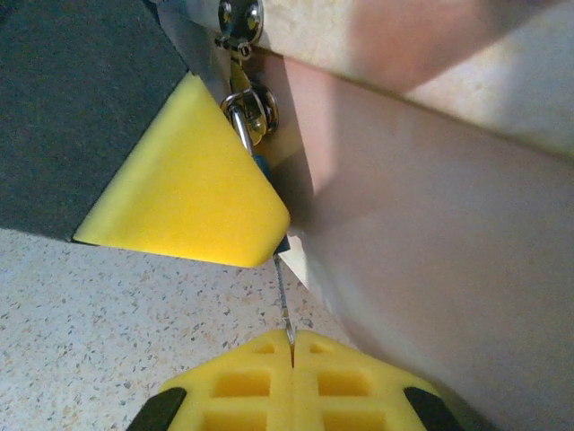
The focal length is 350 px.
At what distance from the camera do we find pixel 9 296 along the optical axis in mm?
247

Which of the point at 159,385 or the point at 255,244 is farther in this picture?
the point at 159,385

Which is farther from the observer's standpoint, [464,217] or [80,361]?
[80,361]

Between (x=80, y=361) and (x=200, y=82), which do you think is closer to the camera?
(x=200, y=82)

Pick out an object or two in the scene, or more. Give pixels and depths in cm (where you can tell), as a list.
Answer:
- metal shackle (240, 121): 8.7 cm
- padlock (261, 165)
- pink box (430, 233)
- key (283, 301)
- hasp ring (260, 108)

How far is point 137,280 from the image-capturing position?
0.716ft

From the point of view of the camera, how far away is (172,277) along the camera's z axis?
21.1cm

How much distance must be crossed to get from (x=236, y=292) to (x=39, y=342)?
0.13 metres

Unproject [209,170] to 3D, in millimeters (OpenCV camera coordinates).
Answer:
(-15, -9, 66)

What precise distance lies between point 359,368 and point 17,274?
0.956 feet

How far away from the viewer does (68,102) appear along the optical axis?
0.06 meters

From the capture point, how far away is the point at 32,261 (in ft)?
0.88

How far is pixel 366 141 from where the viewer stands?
0.206 feet

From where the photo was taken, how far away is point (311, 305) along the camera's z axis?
0.558 feet

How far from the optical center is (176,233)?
6.6 centimetres

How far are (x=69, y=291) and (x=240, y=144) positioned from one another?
221 millimetres

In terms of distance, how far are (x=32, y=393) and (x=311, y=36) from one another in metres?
0.22

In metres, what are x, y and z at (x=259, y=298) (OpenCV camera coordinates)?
(-0.015, 0.041, 0.182)
